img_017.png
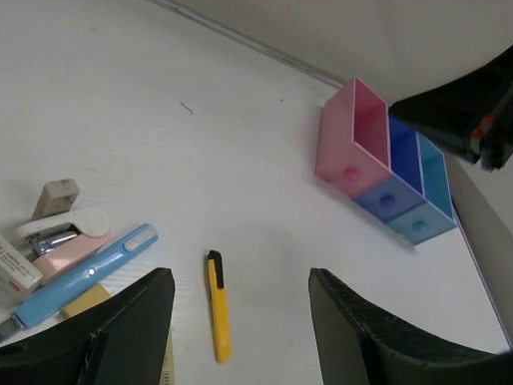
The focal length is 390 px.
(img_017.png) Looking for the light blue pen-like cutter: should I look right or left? left
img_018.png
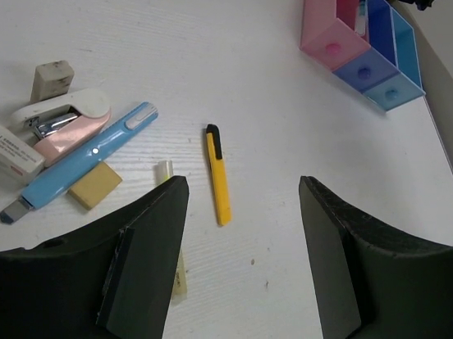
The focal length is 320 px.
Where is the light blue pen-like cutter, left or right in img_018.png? left
